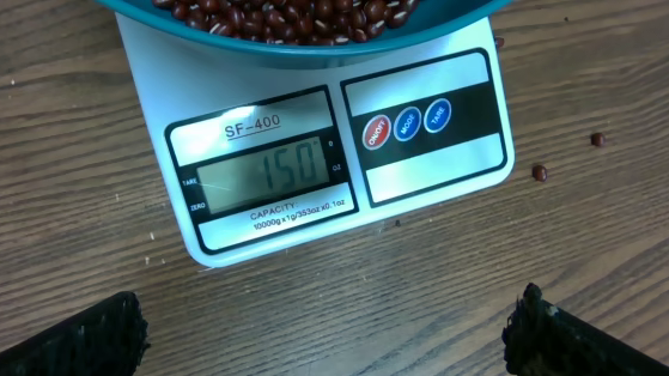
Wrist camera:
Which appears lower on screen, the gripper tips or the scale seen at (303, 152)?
The gripper tips.
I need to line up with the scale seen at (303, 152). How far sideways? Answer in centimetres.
Left: 1.3 cm.
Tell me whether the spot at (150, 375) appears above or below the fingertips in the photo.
Below.
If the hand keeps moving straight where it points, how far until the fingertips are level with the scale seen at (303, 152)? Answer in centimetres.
Around 8.1 cm.
